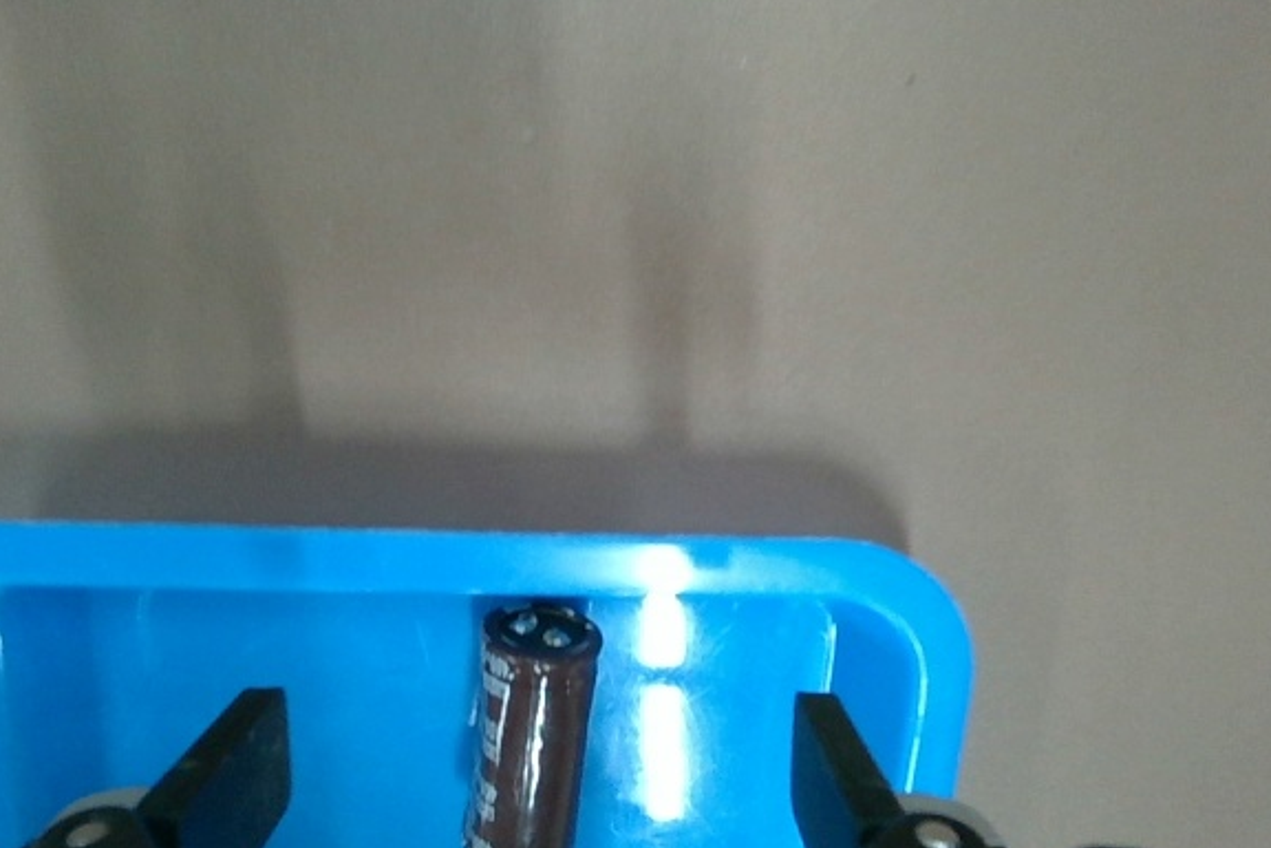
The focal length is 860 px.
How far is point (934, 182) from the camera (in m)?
0.204
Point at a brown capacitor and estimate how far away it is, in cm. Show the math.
Pixel: (539, 650)
Opposite edges: (478, 738), (584, 748)
Apparent span = √((584 − 478)² + (748 − 738)²) = 106 px
True span ≈ 2.5 cm
Distance from the camera = focal length × true span ÷ apparent span = 860 × 2.5 ÷ 106 = 20.3 cm
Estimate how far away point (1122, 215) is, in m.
0.209
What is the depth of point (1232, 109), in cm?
20.4
